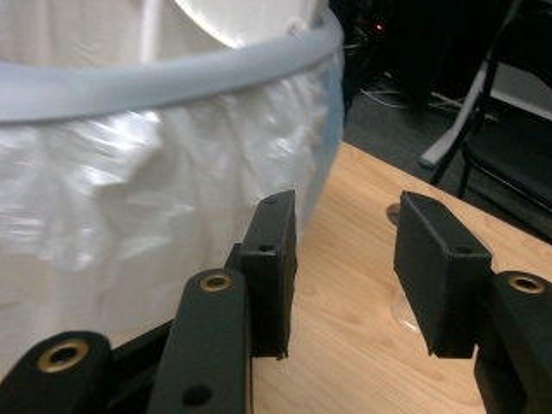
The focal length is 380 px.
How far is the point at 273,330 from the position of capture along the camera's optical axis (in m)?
0.078

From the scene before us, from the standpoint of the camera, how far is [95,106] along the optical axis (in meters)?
0.115

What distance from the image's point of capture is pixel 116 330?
0.152m

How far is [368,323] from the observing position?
0.341m

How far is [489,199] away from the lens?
4.403 ft

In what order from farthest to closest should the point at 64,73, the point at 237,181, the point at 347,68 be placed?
the point at 347,68, the point at 237,181, the point at 64,73

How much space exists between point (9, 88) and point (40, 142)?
0.050ft

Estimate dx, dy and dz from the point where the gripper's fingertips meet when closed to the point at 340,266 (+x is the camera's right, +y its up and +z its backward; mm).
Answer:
(49, -56, -277)

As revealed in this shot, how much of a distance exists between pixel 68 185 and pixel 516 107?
1.982 m

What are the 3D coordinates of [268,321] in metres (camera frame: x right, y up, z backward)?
(-0.001, -0.023, -0.077)

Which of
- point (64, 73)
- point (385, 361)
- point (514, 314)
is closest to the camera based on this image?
point (514, 314)

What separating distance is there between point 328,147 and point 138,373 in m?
0.151

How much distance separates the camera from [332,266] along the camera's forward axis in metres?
0.387

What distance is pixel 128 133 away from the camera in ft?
0.387

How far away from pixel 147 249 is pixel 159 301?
0.093 feet

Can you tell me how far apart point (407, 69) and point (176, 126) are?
1.912 metres

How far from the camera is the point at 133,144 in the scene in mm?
118

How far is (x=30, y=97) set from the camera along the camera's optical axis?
109 mm

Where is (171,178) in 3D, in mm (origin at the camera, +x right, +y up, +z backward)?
(-37, 10, -137)

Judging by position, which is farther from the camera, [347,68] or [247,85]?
[347,68]

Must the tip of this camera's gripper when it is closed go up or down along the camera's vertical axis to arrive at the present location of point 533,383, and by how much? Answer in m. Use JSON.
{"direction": "down", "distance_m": 0.018}

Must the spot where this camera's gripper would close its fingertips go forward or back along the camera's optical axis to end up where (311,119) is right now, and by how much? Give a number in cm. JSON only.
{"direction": "forward", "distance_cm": 5.1}

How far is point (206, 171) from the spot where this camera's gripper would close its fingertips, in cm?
6.0

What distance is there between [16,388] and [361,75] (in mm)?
2074

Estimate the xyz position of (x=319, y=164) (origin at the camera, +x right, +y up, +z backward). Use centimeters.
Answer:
(2.3, 2.2, -19.3)

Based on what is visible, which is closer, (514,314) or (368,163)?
(514,314)

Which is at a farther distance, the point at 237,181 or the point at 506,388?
the point at 237,181
